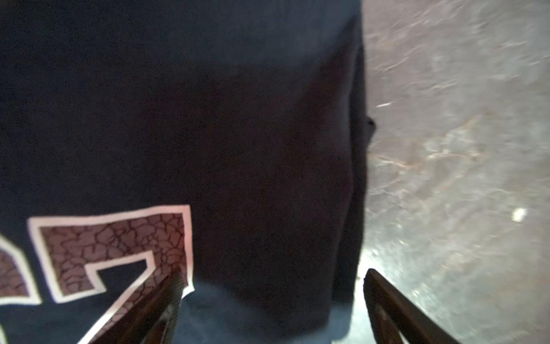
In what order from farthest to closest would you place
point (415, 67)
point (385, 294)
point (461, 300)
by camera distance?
point (461, 300)
point (415, 67)
point (385, 294)

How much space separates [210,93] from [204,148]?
0.03 meters

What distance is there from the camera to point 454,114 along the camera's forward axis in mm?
100

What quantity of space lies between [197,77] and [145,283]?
0.10 m

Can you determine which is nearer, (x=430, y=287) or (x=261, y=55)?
(x=261, y=55)

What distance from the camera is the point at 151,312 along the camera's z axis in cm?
7.1

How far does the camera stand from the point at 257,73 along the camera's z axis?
3.71 inches

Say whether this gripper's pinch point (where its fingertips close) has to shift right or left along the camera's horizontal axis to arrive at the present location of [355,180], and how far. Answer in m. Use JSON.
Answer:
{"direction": "right", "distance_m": 0.045}

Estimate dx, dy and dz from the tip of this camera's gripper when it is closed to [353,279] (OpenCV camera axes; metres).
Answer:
(0.048, 0.009, 0.020)

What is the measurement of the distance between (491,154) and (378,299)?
0.315 feet

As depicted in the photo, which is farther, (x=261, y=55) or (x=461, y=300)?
(x=461, y=300)

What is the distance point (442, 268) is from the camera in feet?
0.37

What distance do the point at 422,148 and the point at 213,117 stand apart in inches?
4.35

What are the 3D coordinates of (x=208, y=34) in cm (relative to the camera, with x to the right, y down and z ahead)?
(-3.1, -6.0, 9.0)

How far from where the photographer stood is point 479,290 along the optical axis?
0.12 metres

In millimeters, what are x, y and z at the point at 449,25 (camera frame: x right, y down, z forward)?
(86, -66, 94)

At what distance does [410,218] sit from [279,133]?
0.09 metres

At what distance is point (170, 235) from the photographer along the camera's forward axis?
10.2 centimetres

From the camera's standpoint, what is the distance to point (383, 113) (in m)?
0.10

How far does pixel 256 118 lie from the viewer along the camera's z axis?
9.8 centimetres

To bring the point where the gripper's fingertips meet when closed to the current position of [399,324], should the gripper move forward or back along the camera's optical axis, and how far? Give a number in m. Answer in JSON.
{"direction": "back", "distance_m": 0.025}

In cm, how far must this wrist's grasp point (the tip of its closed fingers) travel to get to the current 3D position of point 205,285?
4.0

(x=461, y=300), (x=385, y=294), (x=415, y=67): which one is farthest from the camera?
(x=461, y=300)

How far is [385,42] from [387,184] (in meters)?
0.07

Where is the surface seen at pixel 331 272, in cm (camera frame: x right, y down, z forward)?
(3.3, 5.5, 11.1)

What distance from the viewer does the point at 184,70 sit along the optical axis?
0.303 feet
